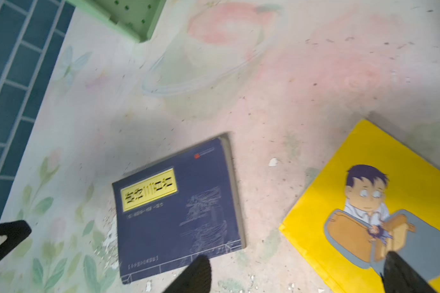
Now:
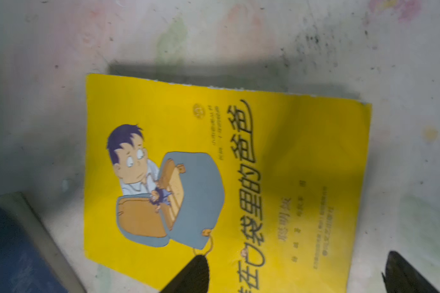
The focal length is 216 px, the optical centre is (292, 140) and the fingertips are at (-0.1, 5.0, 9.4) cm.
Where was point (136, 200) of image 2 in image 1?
[354, 221]
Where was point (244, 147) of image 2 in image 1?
out of view
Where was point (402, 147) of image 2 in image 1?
out of view
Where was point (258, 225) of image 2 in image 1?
out of view
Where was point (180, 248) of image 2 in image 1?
[380, 281]
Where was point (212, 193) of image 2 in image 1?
[431, 262]
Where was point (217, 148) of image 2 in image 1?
out of view
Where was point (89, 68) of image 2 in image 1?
[344, 103]
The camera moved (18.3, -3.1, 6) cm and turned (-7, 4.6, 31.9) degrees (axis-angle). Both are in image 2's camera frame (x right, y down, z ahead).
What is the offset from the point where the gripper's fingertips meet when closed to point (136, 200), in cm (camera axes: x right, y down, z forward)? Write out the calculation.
Same point in image 1: (354, 221)
Lens distortion: small
Corrected for the turn = (354, 221) rotated by (7, -4.6, -31.9) degrees = (360, 154)
Disparity in x = 360 − 136 = 224 px
Pixels from centre = 360 − 292 = 68 px
Depth = (focal length × move right − pixels from centre × move ahead) ÷ disparity = (216 × 18.3 − 68 × 6) ÷ 224 = (3952.8 − 408) ÷ 224 = 3544.8 ÷ 224 = 15.8 cm
Right of the camera ≈ -11.5 cm
Down from the camera ≈ 4.1 cm
Offset = (right, down, depth) − fingertips = (-11.5, 4.1, 15.8) − (-0.1, 5.0, 9.4) = (-11.4, -0.9, 6.4) cm
Would closing now pinch that exact spot? no
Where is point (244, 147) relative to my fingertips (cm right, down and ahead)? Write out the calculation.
Same point in image 1: out of view, so can't triangulate
Estimated depth ≈ 12.7 cm
Right of the camera = (x − centre x) × depth ÷ focal length = (244 − 292) × 12.7 ÷ 216 = -2.8 cm
Down from the camera = (y − centre y) × depth ÷ focal length = (147 − 140) × 12.7 ÷ 216 = 0.4 cm
Offset = (right, down, depth) − fingertips = (-2.8, 0.4, 12.7) − (-0.1, 5.0, 9.4) = (-2.7, -4.6, 3.3) cm
Would closing now pinch that exact spot? no
